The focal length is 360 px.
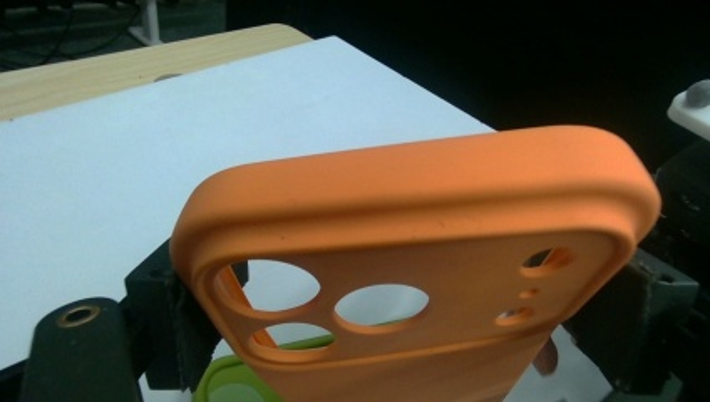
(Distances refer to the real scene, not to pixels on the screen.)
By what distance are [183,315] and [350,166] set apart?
45mm

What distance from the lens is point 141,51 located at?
1.330ft

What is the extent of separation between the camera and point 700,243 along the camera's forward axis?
0.122 m

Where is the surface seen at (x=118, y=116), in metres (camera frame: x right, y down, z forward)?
(-0.195, -0.070, 0.296)

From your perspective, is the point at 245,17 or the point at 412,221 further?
the point at 245,17

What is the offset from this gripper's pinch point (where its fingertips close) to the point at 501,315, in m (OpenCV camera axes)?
(0.023, 0.018, -0.032)

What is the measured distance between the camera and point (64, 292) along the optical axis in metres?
0.195

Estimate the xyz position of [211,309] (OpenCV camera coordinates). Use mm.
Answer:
(-27, 20, 68)

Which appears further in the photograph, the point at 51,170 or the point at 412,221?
the point at 51,170

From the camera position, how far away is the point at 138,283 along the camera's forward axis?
6.6 centimetres

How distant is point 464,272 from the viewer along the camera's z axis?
6.2 centimetres

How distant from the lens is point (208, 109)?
333mm

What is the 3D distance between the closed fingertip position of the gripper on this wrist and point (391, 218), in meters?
0.060

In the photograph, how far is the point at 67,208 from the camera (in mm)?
229

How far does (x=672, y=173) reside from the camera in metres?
0.131

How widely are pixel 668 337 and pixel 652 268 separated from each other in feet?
0.044

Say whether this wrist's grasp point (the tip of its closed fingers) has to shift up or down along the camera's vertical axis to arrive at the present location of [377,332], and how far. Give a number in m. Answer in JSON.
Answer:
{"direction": "down", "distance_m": 0.021}

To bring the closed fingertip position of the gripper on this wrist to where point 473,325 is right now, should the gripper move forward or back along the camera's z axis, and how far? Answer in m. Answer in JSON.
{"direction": "back", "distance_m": 0.034}

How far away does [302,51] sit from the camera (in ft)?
1.508

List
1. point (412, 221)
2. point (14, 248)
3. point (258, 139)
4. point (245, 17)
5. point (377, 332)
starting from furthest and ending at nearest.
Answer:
point (245, 17) → point (258, 139) → point (14, 248) → point (377, 332) → point (412, 221)

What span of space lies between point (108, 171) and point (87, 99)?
12.5 cm

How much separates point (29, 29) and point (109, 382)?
6.445 ft

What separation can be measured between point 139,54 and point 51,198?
23.9 centimetres

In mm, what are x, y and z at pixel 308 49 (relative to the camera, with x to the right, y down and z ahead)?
(-59, -195, 467)

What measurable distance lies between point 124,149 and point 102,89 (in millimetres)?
120

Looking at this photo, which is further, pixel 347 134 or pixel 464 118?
pixel 464 118

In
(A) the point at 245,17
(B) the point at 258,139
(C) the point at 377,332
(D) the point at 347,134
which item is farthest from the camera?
(A) the point at 245,17
